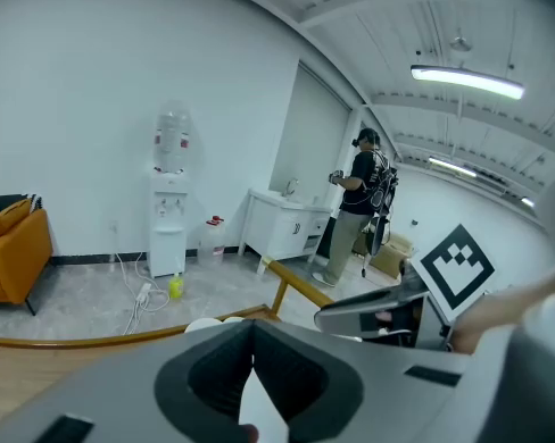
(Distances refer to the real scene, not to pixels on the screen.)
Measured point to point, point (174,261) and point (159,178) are 2.3 feet apart.
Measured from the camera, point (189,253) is 5.2 feet away.
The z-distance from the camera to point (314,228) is 6.8 feet.
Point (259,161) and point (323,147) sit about 4.1 feet from each other.
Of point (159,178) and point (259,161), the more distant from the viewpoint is point (259,161).
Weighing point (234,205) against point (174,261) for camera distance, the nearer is point (174,261).
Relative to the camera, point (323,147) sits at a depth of 8.2 feet.
